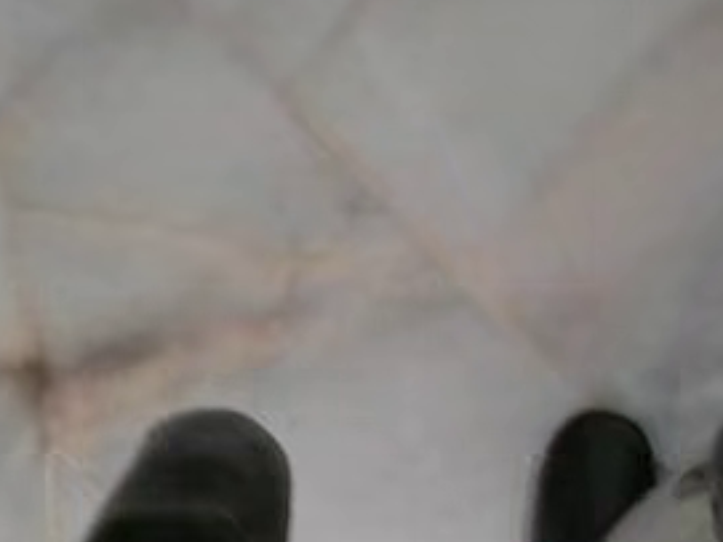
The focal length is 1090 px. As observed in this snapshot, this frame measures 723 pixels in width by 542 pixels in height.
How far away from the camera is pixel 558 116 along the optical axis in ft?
2.114

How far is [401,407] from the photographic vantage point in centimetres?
63.9

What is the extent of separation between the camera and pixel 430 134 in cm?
65.4

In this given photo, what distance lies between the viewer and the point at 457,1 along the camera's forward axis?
660 millimetres

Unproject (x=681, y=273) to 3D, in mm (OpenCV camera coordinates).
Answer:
(181, 2, 625)

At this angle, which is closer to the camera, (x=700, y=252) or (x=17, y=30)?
(x=700, y=252)

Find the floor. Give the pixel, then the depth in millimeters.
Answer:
[102, 89], 682 millimeters

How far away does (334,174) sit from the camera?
25.93 inches

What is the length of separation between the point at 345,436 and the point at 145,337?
13.3 cm

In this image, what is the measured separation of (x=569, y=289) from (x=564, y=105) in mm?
105

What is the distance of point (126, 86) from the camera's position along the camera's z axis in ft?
2.233

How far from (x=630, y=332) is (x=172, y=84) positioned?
305 mm

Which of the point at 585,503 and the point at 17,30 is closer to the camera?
the point at 585,503

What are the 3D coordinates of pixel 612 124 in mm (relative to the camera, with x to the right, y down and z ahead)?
(142, -83, 639)

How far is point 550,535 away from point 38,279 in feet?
1.108

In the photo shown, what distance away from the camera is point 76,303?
2.204 ft

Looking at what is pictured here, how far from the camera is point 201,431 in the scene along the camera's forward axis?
94mm
